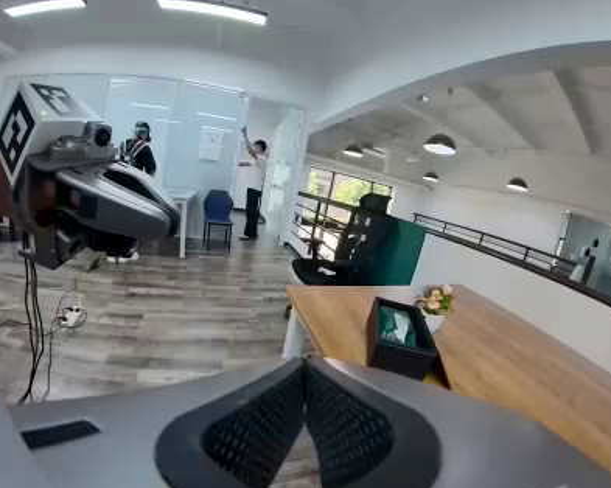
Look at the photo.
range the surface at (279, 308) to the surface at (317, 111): 126.9 inches
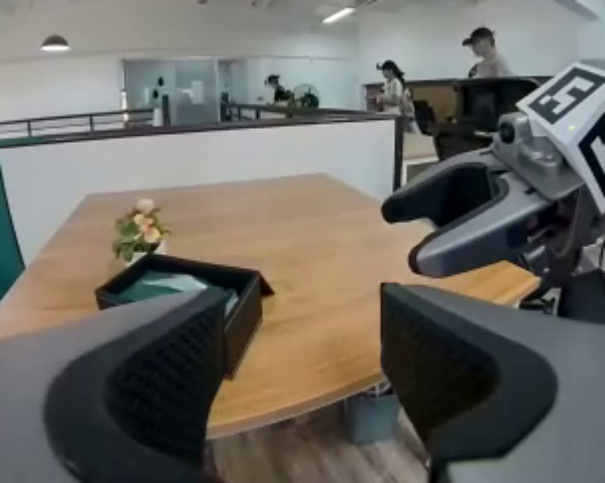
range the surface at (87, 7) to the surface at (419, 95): 246.3 inches
